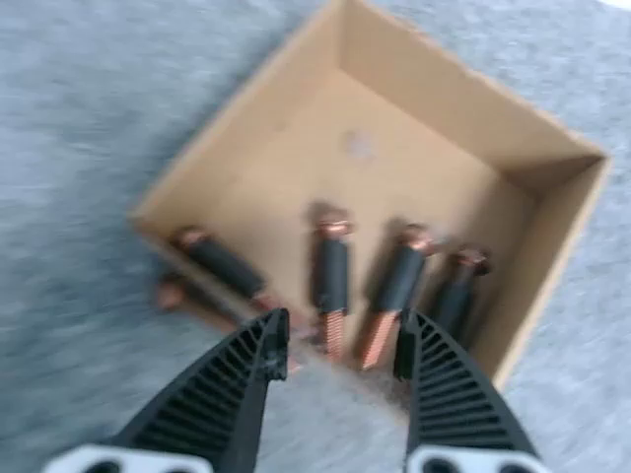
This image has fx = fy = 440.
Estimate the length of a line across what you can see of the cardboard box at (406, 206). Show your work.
True span ≈ 15.3 cm
Endpoints: (222, 112), (554, 282)
Apparent span = √((554 - 222)² + (282 - 112)²) = 373 px
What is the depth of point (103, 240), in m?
0.215
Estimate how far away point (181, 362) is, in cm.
20.3
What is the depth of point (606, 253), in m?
0.248
